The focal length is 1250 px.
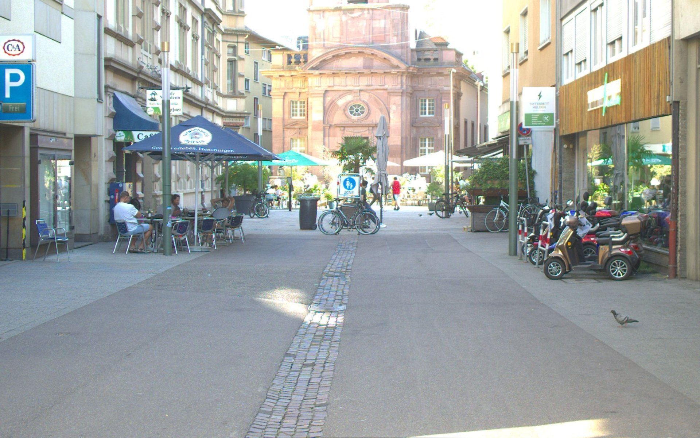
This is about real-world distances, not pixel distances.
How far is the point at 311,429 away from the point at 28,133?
55.5 feet

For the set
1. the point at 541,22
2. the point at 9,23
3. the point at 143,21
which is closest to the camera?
the point at 9,23

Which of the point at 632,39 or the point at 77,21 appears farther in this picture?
the point at 77,21

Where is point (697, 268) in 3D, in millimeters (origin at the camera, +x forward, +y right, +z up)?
(19312, 5412, -822)

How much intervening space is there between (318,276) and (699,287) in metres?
6.33

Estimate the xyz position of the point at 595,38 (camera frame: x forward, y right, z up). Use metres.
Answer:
(27.89, 5.54, 3.91)

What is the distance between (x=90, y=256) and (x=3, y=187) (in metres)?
2.40

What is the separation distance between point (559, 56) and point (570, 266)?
14.8 m

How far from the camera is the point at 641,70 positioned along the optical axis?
2257 cm

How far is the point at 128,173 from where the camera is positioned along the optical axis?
33738 mm

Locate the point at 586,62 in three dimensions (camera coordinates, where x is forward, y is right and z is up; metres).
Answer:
(29.05, 5.56, 3.51)

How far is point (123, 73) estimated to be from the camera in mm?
31904

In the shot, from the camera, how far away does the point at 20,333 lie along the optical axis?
1277 centimetres

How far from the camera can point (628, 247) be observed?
65.0ft

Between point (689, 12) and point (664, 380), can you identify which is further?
point (689, 12)

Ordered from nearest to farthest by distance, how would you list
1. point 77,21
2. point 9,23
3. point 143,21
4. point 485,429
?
point 485,429 → point 9,23 → point 77,21 → point 143,21

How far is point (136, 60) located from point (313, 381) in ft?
78.4

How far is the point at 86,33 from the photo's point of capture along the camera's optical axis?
28045 mm

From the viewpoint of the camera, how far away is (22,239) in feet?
78.7

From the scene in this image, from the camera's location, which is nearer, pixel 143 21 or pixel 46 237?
pixel 46 237

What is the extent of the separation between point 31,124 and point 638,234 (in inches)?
451

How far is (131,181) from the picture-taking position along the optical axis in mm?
33125

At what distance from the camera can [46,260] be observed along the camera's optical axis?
24.2 m
